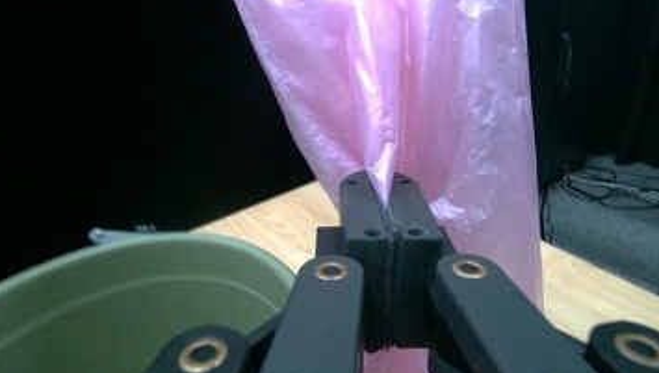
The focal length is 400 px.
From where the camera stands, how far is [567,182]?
1.80m

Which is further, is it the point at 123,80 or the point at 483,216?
the point at 123,80

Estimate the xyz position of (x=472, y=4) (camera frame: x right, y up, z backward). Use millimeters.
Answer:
(41, 52, -111)

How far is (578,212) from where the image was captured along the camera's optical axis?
5.377ft

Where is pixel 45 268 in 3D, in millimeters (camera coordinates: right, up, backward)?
(-174, -50, -252)

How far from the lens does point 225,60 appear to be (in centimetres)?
121.2

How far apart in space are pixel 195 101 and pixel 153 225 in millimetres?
422

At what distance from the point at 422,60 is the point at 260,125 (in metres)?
1.29

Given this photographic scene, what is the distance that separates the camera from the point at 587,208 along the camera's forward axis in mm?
1658

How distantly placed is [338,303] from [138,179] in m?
1.30

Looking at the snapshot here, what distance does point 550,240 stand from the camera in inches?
59.42

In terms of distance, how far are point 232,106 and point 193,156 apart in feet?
0.66

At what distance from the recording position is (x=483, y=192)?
0.411ft

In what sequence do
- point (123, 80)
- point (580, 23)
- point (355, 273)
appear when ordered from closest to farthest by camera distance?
1. point (355, 273)
2. point (123, 80)
3. point (580, 23)

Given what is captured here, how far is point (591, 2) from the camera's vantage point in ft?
4.69

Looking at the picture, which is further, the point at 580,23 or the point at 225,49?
the point at 580,23

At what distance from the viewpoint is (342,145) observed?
127 mm

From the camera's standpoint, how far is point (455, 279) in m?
0.07

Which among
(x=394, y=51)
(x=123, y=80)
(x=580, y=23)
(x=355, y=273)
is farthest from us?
(x=580, y=23)

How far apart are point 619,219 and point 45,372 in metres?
1.87

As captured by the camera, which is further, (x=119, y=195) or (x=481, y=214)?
(x=119, y=195)

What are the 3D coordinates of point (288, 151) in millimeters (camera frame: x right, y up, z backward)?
(-146, 129, -1460)

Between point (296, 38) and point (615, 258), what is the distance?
5.417 ft
